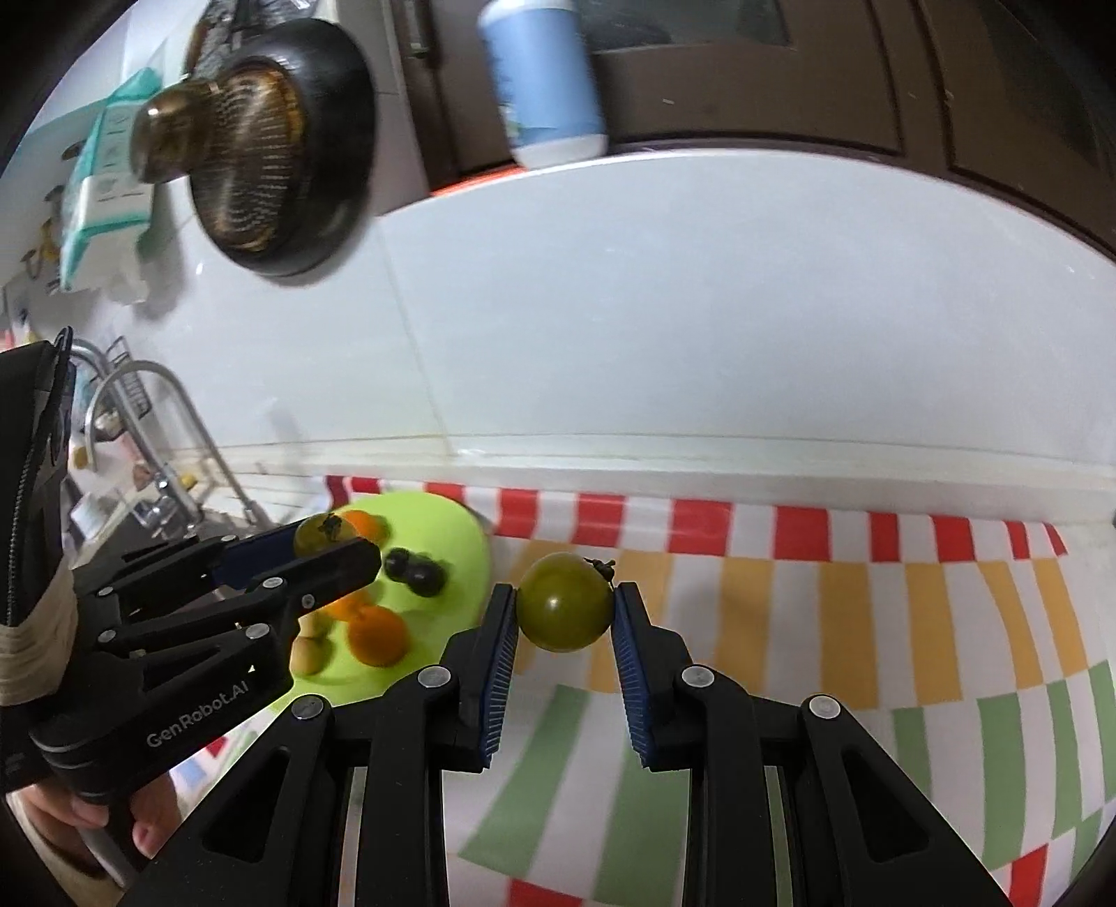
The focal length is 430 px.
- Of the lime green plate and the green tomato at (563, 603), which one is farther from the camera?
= lime green plate
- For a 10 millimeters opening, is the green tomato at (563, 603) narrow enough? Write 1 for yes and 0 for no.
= 0
